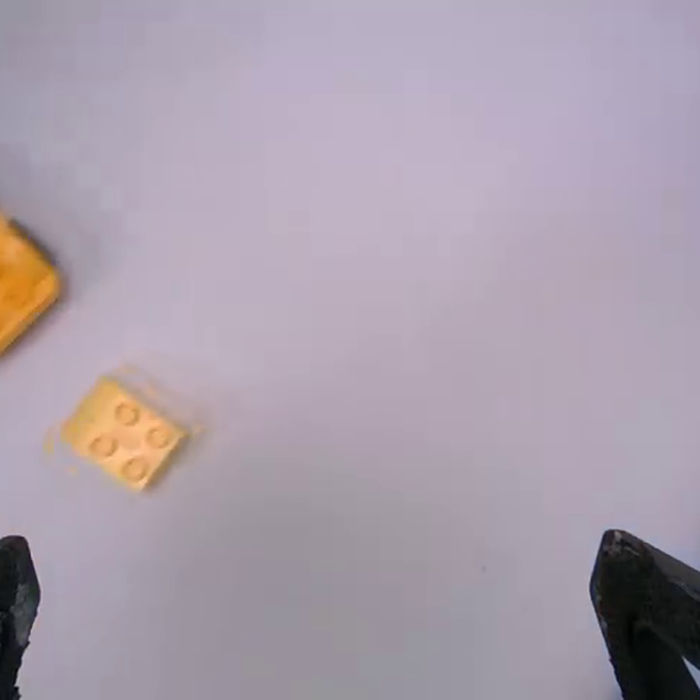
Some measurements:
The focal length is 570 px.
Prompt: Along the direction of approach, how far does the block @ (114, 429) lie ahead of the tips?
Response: roughly 125 millimeters

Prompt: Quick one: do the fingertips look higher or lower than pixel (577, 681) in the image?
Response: higher

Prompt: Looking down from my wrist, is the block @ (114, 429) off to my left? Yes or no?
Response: yes

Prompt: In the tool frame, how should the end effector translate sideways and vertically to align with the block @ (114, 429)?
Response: left: 82 millimeters and down: 55 millimeters

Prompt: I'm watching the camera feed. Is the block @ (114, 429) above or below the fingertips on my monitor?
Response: above

